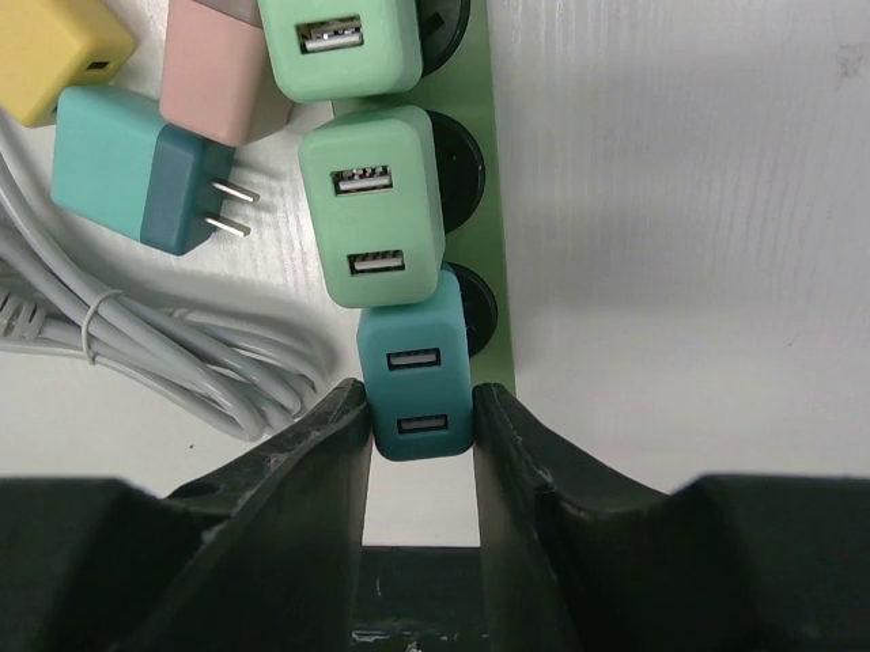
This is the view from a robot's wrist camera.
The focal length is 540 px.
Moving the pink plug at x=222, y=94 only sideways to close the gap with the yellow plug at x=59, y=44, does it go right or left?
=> left
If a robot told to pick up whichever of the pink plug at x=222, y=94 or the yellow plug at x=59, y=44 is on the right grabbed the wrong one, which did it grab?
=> the yellow plug
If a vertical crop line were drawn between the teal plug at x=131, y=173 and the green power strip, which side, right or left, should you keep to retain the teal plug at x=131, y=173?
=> left
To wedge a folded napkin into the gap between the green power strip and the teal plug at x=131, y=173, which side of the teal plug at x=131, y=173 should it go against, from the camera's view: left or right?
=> right
